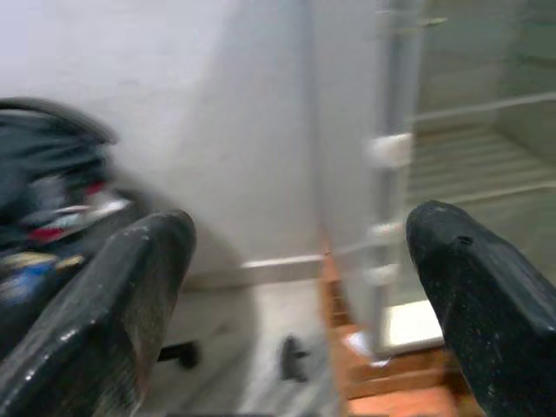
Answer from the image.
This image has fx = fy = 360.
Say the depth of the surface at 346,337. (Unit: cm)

72.5 cm

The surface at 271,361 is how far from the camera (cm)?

90.0 cm

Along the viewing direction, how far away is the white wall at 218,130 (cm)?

85.3 cm

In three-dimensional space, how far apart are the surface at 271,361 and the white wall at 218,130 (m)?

0.602 m

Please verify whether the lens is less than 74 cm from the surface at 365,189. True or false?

true

